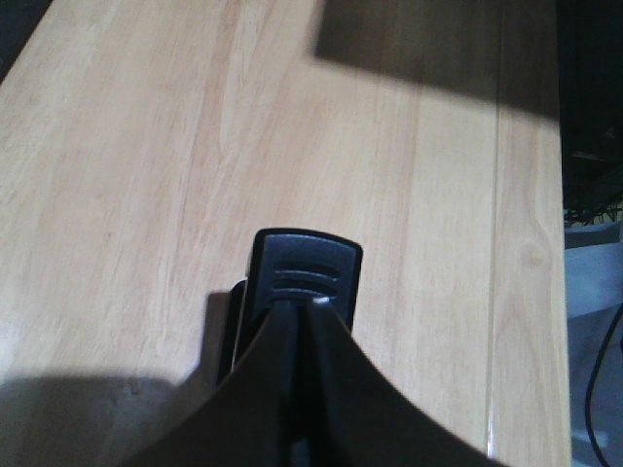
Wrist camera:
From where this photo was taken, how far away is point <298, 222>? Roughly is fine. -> roughly 23 centimeters
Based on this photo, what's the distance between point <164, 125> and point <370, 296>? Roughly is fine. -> roughly 13 centimeters
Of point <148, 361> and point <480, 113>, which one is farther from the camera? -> point <480, 113>
